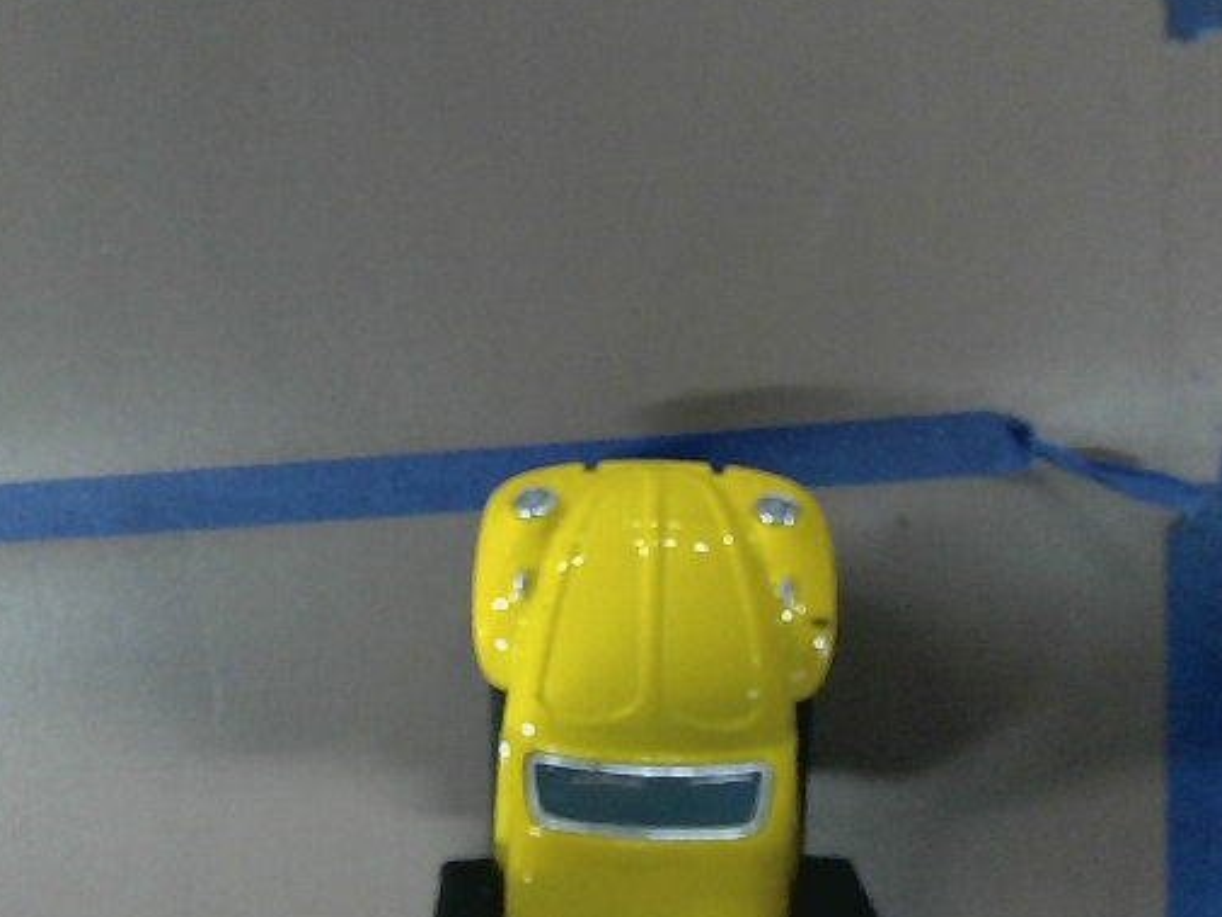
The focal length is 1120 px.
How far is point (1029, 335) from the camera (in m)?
0.175
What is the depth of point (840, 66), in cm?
17.0
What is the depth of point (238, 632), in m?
0.192
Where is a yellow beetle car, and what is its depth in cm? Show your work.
Pixel: (652, 593)
Edges: (497, 774), (802, 774)
Span in pixels = 802 - 497 = 305 px
Actual span ≈ 3.9 cm
Depth = focal length * actual span / span in pixels = 1120 * 3.9 / 305 = 14.3 cm
